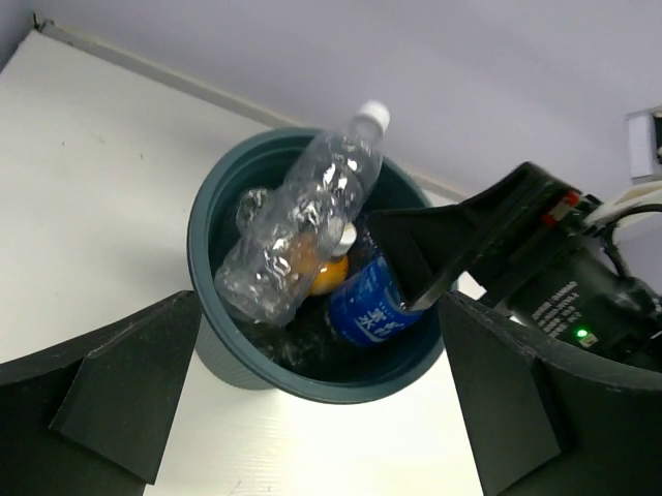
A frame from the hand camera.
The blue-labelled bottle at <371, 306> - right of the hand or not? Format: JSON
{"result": true}
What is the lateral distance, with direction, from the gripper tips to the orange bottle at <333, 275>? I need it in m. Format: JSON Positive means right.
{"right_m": 0.006}
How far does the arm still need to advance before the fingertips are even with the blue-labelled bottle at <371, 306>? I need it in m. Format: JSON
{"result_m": 0.093}
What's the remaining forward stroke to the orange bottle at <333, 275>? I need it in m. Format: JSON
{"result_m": 0.136}
